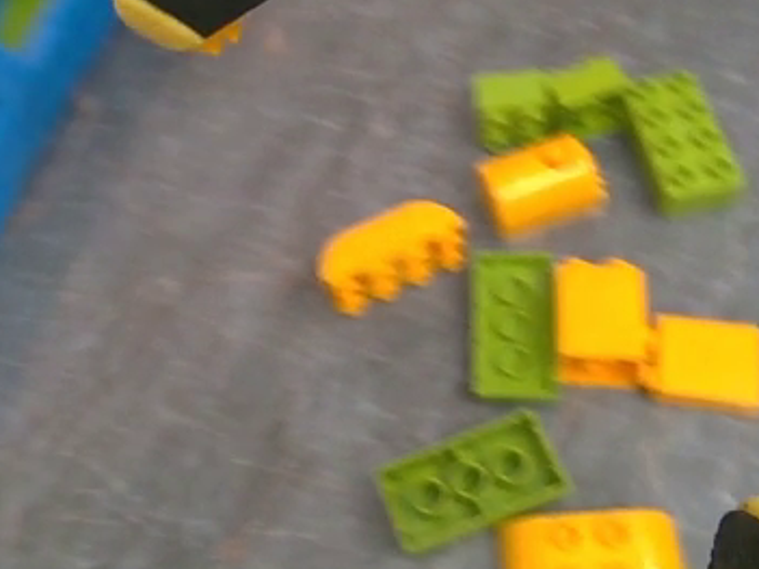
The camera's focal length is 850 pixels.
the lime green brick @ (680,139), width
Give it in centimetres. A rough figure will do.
3 cm
